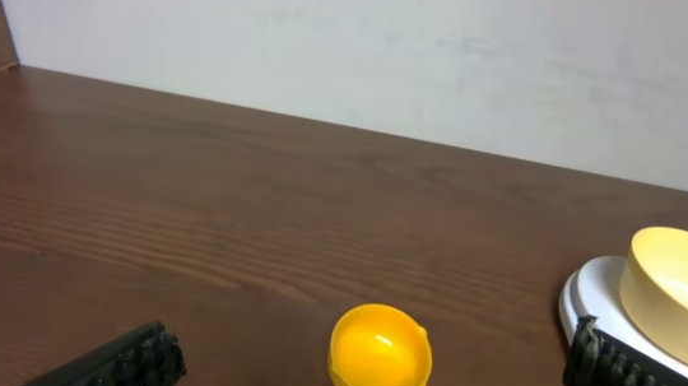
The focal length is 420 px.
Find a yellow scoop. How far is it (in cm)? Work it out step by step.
Position in the image: (380, 358)
Edge pixels: (333, 380), (431, 364)
Apparent span = √((431 − 333)² + (380 − 364)²) = 99 px
True span ≈ 6.2 cm
Depth = focal length × true span / apparent span = 420 × 6.2 / 99 = 26.3 cm
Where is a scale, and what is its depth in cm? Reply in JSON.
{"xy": [590, 294], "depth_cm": 32.8}
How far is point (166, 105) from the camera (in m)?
0.567
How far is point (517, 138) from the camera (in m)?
0.605
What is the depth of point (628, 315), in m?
0.304
